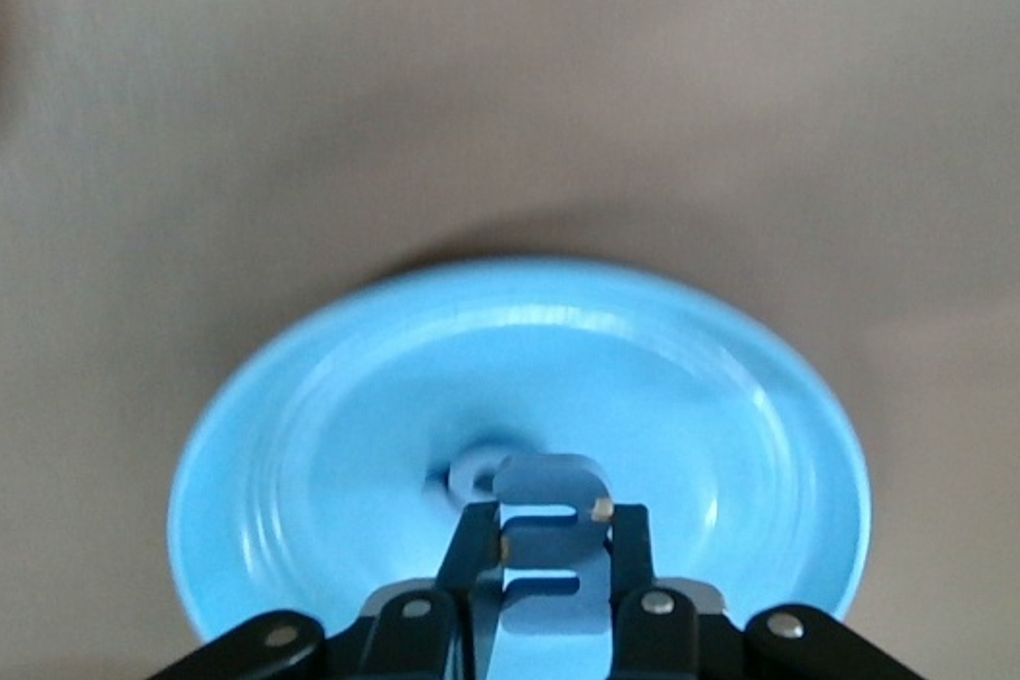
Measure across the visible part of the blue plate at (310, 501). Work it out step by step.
Actual size ≈ 17.2 cm
Opposite edges: (185, 453), (851, 434)
Apparent size = √((851 − 185)² + (453 − 434)²) = 666 px
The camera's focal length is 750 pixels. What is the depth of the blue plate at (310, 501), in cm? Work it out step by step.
Distance = focal length × actual size ÷ apparent size = 750 × 17.2 ÷ 666 = 19.4 cm
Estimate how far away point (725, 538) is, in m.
0.24
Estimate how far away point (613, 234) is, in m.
0.20
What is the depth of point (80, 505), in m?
0.23
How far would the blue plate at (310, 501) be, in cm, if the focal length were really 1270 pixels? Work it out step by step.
Distance = focal length × actual size ÷ apparent size = 1270 × 17.2 ÷ 666 = 32.8 cm
